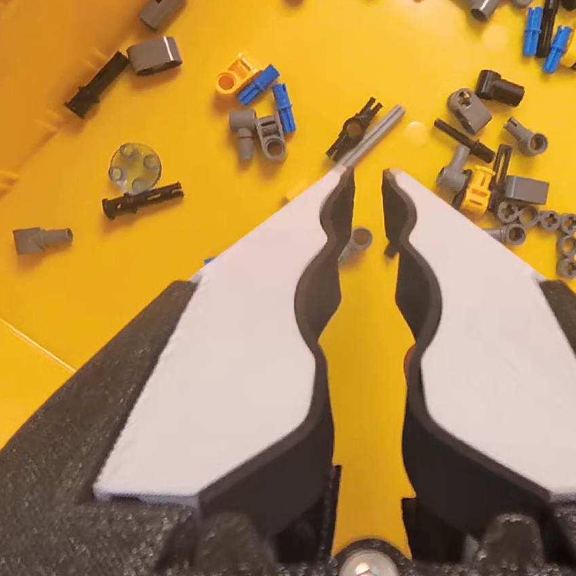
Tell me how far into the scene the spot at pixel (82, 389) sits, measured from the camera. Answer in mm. 83mm
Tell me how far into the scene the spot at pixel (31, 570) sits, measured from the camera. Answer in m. 0.065m
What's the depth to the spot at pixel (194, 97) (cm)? 18.1cm
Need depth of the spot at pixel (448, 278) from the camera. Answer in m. 0.093m
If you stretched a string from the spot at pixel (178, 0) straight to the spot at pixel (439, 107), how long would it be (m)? 0.091m
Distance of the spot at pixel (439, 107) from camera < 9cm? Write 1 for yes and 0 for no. 0
